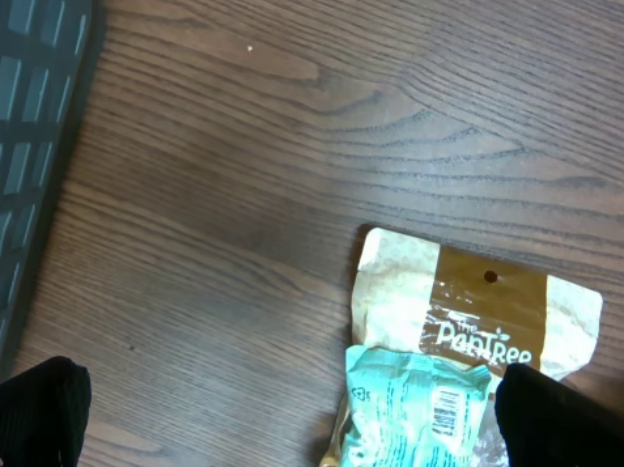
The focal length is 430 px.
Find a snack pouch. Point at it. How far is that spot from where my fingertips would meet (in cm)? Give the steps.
Where the fingertips would meet: pixel (282, 383), depth ~ 9.5 cm
Snack pouch: pixel (417, 399), depth ~ 23.5 cm
Forward = object depth - fingertip depth = 23.5 - 9.5 = 14.0 cm
Right of the fingertips ~ 7.4 cm
Down from the fingertips ~ 5.9 cm
Total distance = sqrt(forward**2 + right**2 + down**2) = sqrt(14.0**2 + 7.4**2 + 5.9**2) = 16.9 cm
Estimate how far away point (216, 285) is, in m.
0.28
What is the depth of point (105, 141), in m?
0.27
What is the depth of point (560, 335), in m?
0.24
